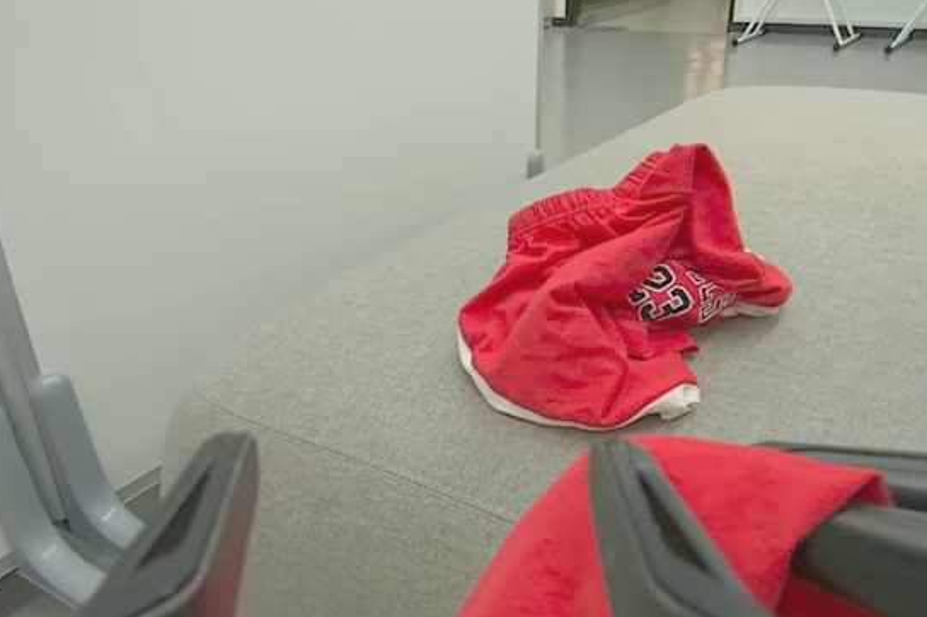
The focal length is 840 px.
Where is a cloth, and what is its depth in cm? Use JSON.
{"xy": [627, 261], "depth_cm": 46.3}
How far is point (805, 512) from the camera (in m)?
0.14
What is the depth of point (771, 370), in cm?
47.6
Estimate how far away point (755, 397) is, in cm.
45.4
